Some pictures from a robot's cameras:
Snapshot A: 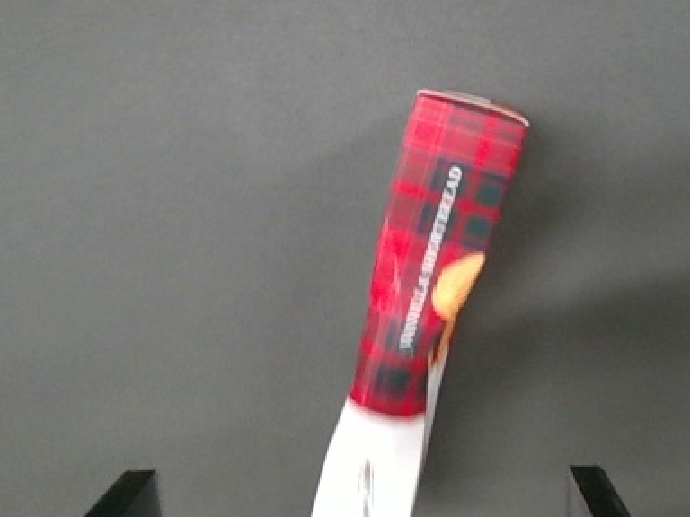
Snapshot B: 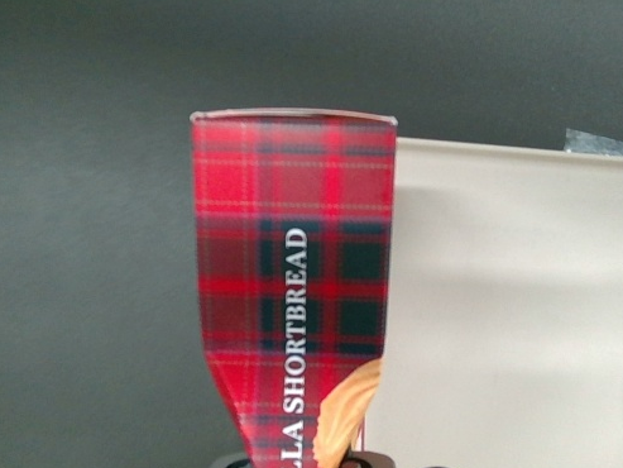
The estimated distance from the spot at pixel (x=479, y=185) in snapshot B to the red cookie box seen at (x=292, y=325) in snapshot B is 229 millimetres.
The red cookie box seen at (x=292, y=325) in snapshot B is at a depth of 103 millimetres.
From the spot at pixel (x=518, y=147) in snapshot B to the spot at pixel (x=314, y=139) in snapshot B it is 244 millimetres.
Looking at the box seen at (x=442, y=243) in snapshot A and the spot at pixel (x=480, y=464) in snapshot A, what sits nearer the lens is the box seen at (x=442, y=243) in snapshot A.
